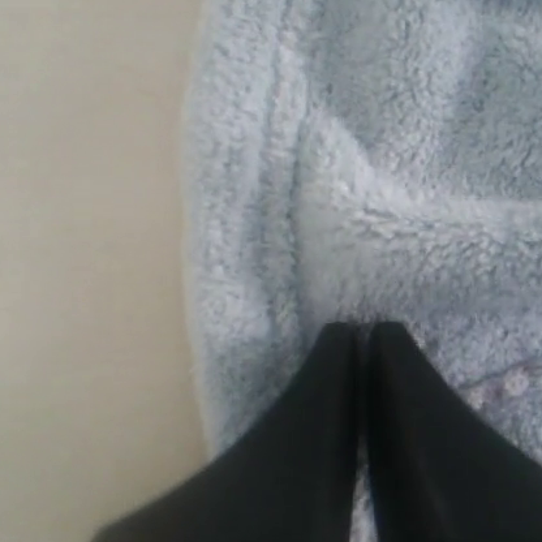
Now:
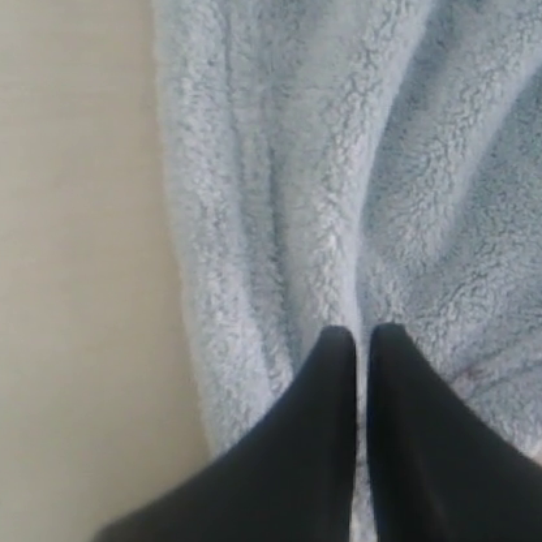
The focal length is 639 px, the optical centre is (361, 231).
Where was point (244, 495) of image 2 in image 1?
on the gripper
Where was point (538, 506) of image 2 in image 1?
on the gripper
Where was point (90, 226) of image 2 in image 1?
hidden
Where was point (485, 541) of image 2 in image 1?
on the gripper
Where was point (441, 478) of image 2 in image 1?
on the gripper
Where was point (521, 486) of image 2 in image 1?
on the gripper
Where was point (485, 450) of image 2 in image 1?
on the gripper
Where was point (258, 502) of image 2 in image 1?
on the gripper
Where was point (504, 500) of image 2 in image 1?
on the gripper
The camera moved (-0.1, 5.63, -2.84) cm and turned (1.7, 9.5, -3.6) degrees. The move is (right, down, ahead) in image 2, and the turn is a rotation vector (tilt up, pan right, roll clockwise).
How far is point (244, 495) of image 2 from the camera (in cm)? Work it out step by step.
In image 1: it moves with the camera, so can't triangulate
Estimated depth ≈ 6.2 cm
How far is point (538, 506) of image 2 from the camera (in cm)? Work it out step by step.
In image 1: it moves with the camera, so can't triangulate
Estimated depth ≈ 6.0 cm
